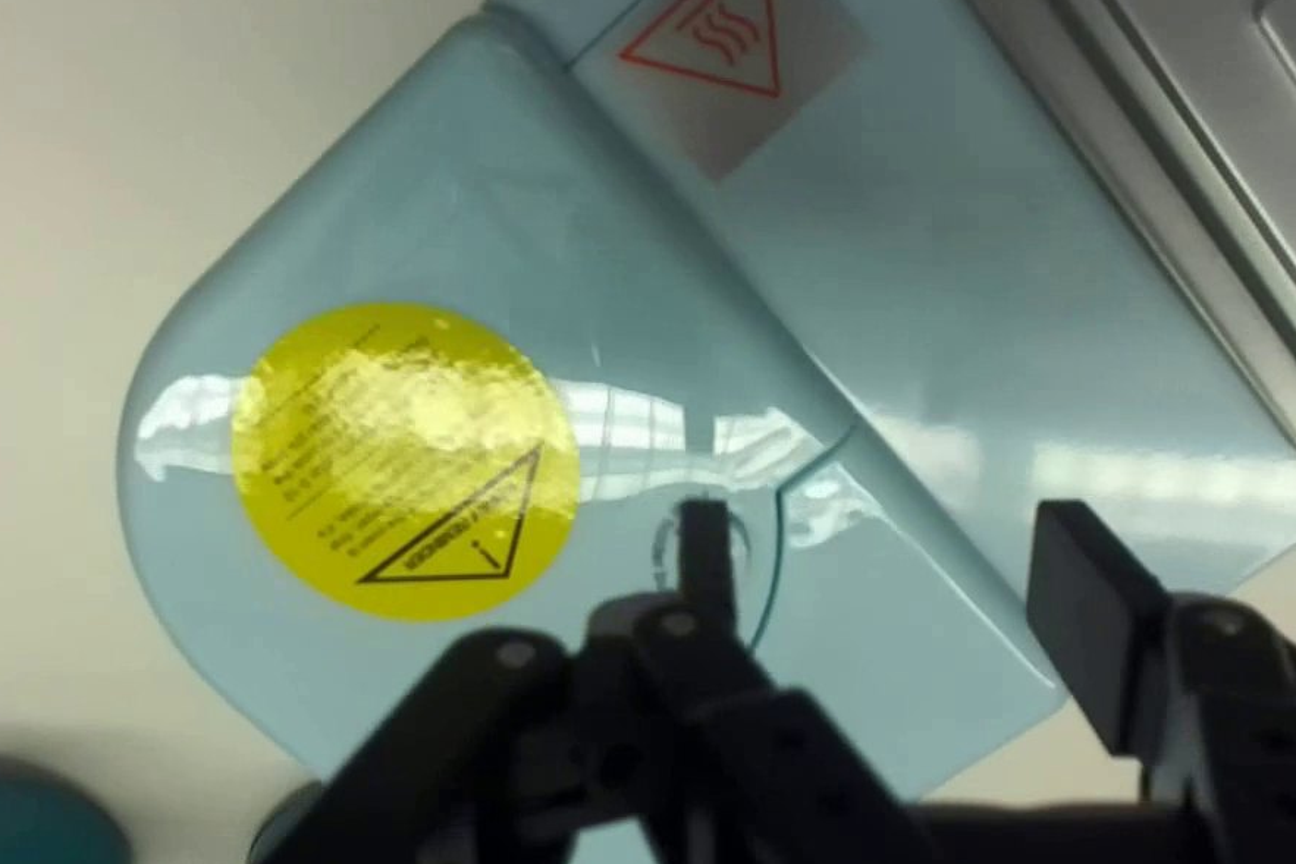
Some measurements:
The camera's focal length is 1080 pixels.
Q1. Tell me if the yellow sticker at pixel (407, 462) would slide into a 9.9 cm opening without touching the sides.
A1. Yes

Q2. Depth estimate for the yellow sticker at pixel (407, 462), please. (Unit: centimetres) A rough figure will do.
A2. 20

